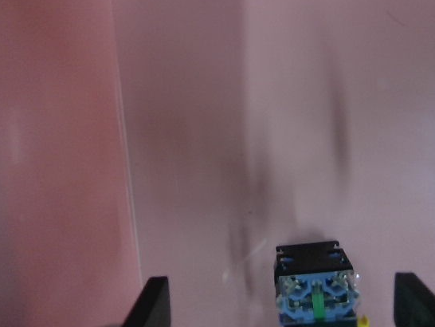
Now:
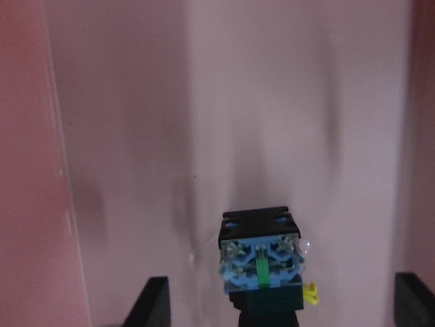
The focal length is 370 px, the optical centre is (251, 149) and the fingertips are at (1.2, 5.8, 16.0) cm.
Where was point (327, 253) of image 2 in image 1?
[378, 286]
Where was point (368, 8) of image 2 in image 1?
[415, 54]
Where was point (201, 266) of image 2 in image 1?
[255, 298]
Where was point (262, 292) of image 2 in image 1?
[318, 326]
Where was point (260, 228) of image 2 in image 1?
[314, 264]
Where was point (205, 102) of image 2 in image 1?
[260, 144]
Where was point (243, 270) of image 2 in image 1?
[299, 304]
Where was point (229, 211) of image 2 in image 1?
[281, 245]
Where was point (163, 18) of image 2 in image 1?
[223, 68]
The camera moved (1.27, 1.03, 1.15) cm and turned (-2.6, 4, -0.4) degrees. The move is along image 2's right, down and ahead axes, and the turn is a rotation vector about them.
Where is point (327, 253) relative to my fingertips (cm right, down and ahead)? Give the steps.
Same point in image 1: (378, 286)
Lens distortion: small
With the camera's turn undone = (378, 286) rotated by (2.6, -4, 0.4) degrees = (347, 265)
Parallax in x = 347 - 327 = 20 px
Pixels from centre = 347 - 251 = 96 px
Depth = (focal length · move right - pixels from centre · move ahead) / parallax = (370 · 1.27 - 96 · 1.15) / 20 = (469.9 - 110.4) / 20 = 359.5 / 20 = 18.0 cm
Right of the camera = (x - centre x) · depth / focal length = (327 - 251) · 18.0 / 370 = 3.7 cm
Down from the camera = (y - centre y) · depth / focal length = (253 - 149) · 18.0 / 370 = 5.1 cm
From the fingertips = (right, down, depth) - fingertips = (3.7, 5.1, 18.0) - (1.2, 5.8, 16.0) = (2.5, -0.7, 2.0) cm
Between the fingers? no
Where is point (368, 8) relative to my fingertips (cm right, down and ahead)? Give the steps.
Same point in image 1: (415, 54)
Lens distortion: small
With the camera's turn undone = (415, 54) rotated by (2.6, -4, 0.4) degrees = (387, 40)
Parallax in y = 40 - 8 = 32 px
Pixels from centre = 40 - 149 = -109 px
Depth = (focal length · move down - pixels from centre · move ahead) / parallax = (370 · 1.03 - (-109) · 1.15) / 32 = (381.1 - (-125.35)) / 32 = 506.45 / 32 = 15.8 cm
Right of the camera = (x - centre x) · depth / focal length = (368 - 251) · 15.8 / 370 = 5.0 cm
Down from the camera = (y - centre y) · depth / focal length = (8 - 149) · 15.8 / 370 = -6.0 cm
From the fingertips = (right, down, depth) - fingertips = (5.0, -6.0, 15.8) - (1.2, 5.8, 16.0) = (3.8, -11.8, -0.2) cm
Between the fingers? no
